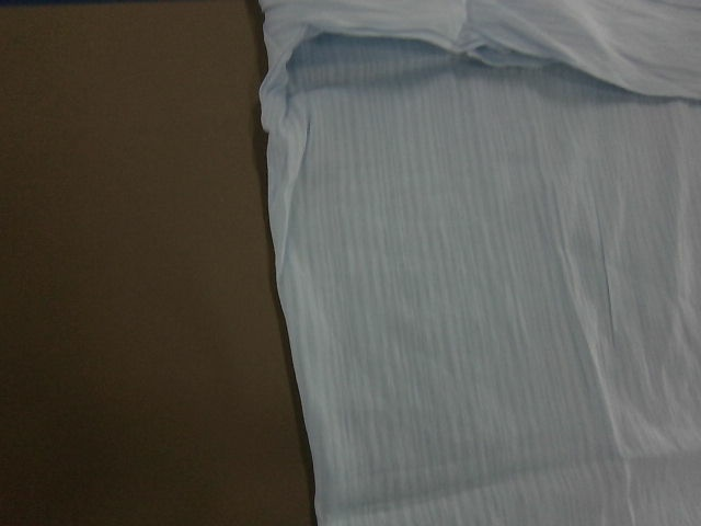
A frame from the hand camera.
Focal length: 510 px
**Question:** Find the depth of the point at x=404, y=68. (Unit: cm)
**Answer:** 27.4

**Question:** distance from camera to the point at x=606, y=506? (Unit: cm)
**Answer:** 24.4

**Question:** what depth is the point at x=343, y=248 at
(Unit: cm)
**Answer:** 24.7

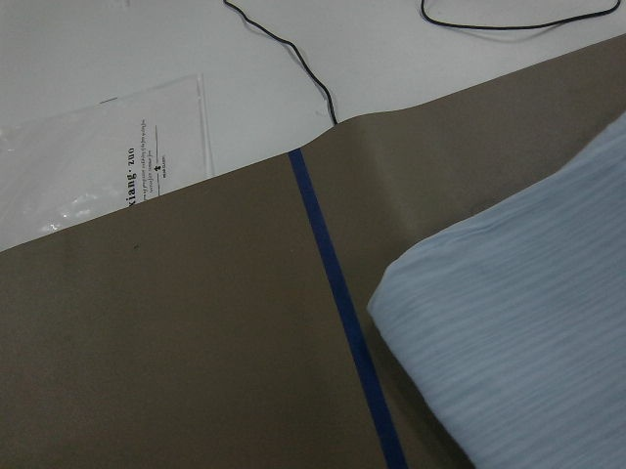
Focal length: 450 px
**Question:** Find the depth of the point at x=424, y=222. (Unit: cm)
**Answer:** 30.2

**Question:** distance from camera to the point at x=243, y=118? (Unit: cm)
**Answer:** 52.3

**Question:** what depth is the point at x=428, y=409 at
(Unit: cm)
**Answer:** 24.9

